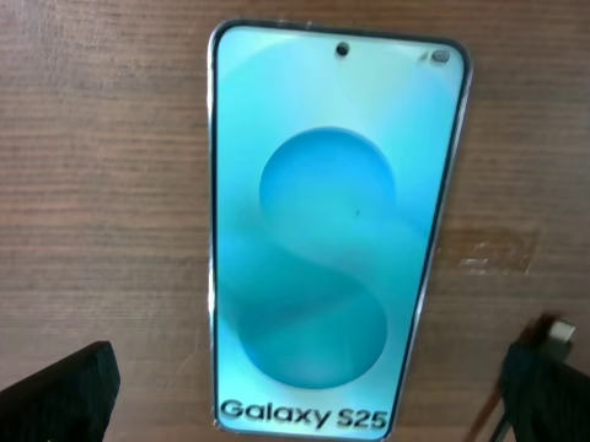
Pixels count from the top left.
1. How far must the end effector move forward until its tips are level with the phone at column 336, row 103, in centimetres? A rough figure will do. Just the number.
4
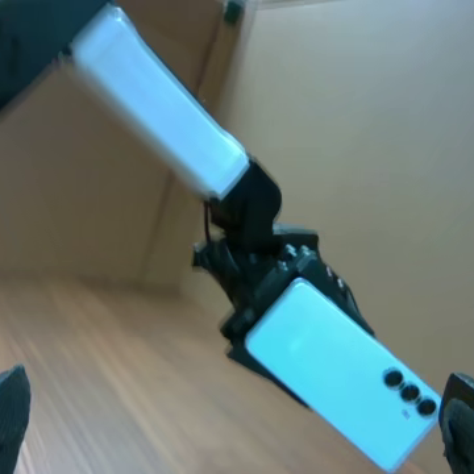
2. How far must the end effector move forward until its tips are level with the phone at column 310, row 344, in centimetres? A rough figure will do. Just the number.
20
